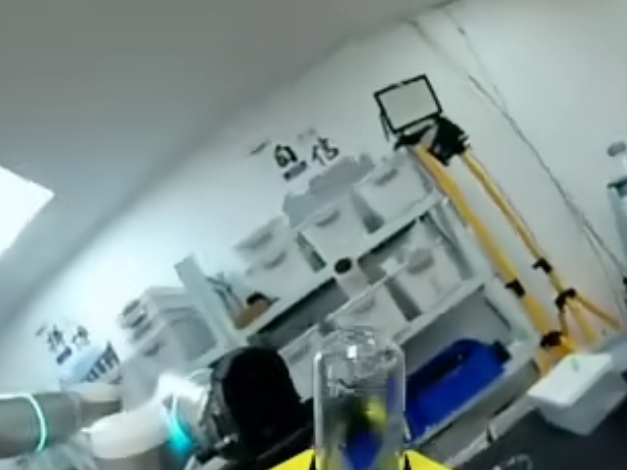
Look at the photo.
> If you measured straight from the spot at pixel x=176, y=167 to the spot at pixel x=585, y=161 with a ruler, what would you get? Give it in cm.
Approximately 266.0cm
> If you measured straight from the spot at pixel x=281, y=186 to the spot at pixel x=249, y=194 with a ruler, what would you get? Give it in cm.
Approximately 20.5cm
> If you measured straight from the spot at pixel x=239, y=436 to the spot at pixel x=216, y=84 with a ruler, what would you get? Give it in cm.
Approximately 232.3cm
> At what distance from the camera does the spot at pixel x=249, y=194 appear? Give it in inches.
Approximately 102.4in
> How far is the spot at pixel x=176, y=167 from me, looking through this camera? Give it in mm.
Approximately 2719mm
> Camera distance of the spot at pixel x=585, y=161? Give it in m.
Approximately 2.369m
